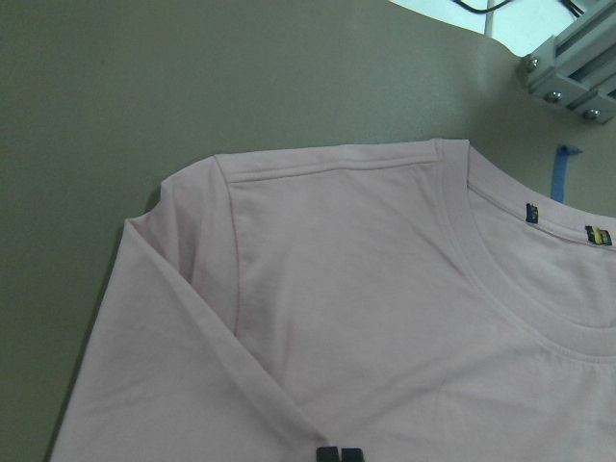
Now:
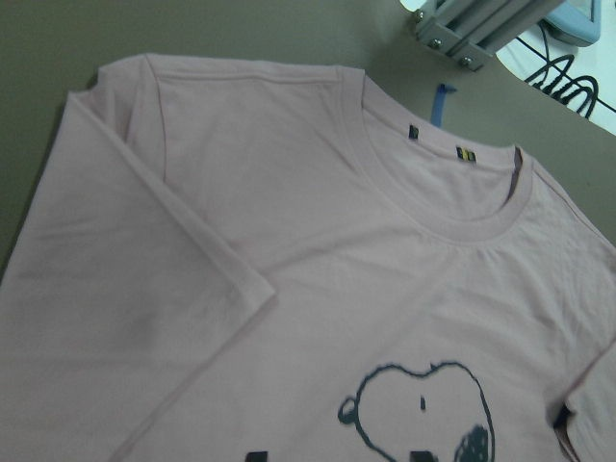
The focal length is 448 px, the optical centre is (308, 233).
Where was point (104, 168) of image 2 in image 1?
[164, 309]
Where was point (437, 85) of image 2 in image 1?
[557, 147]
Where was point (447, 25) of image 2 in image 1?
[570, 75]
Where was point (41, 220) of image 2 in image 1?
[91, 387]
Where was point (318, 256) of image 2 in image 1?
[422, 396]
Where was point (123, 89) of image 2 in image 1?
[186, 202]
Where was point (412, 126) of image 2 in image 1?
[529, 205]
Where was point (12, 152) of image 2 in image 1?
[57, 301]
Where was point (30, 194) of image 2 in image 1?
[78, 353]
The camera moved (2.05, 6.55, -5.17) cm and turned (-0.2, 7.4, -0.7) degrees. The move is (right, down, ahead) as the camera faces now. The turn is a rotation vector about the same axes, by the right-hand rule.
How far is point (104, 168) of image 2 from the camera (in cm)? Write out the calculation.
Match in image 1: (164, 309)
Lens distortion: small
Corrected for the turn = (164, 309) rotated by (0.2, -7.4, 0.7) degrees = (96, 309)
Parallax in y = 309 - 168 = 141 px
Pixels from centre = 309 - 233 = 76 px
Depth = (focal length · move down - pixels from centre · move ahead) / parallax = (448 · 6.55 - 76 · (-5.17)) / 141 = (2934.4 - (-392.92)) / 141 = 3327.32 / 141 = 23.6 cm
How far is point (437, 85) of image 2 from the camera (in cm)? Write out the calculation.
Match in image 1: (557, 147)
Lens distortion: small
Corrected for the turn = (557, 147) rotated by (0.2, -7.4, 0.7) degrees = (487, 153)
Parallax in y = 153 - 85 = 68 px
Pixels from centre = 153 - 233 = -80 px
Depth = (focal length · move down - pixels from centre · move ahead) / parallax = (448 · 6.55 - (-80) · (-5.17)) / 68 = (2934.4 - 413.6) / 68 = 2520.8 / 68 = 37.1 cm
